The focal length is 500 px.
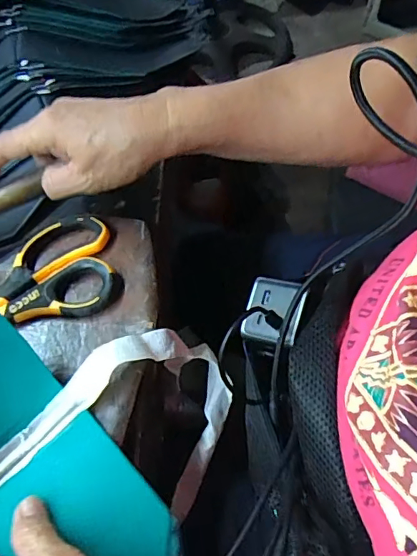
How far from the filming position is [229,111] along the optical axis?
0.341m

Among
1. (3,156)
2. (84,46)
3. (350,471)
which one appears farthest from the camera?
(84,46)

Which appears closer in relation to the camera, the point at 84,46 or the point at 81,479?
the point at 81,479

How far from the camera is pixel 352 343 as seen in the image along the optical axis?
11.72 inches

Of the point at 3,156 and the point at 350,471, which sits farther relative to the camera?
the point at 3,156

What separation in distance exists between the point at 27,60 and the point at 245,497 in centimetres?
40.2

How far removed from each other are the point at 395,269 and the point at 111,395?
0.201 metres

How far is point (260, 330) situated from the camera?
1.250ft

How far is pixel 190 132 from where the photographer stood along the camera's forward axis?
0.341 m

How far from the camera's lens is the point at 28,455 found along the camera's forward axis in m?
0.305

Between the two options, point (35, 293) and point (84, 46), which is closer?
point (35, 293)

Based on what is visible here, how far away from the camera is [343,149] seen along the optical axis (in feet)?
1.202

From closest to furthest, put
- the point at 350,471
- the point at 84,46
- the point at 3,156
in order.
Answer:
1. the point at 350,471
2. the point at 3,156
3. the point at 84,46

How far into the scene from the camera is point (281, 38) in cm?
157.3

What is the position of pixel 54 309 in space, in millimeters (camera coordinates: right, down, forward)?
(-111, 23, 358)

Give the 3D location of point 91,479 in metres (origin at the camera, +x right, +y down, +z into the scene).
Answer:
(-0.072, 0.123, 0.302)

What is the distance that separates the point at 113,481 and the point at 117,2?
0.421 meters

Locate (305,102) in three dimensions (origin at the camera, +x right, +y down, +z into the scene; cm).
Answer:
(6.7, -12.1, 34.7)

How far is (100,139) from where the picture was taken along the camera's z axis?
0.331 metres

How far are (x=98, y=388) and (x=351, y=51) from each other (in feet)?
0.972

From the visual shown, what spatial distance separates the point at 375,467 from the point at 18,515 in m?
0.190

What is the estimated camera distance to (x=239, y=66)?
60.57 inches

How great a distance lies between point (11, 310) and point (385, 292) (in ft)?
0.845
